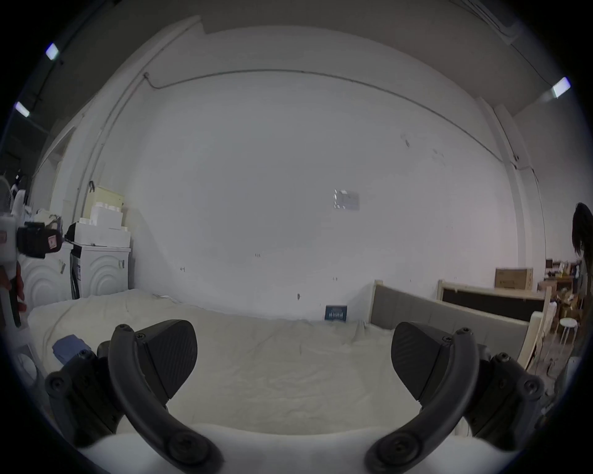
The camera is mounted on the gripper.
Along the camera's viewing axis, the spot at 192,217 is 1.302 m out.
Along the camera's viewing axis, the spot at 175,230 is 1.281 m out.
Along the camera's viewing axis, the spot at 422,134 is 1.551 m out.
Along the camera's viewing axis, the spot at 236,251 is 1.292 m out.
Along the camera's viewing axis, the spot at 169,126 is 1.388 m out.
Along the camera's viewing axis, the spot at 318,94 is 1.509 m out.
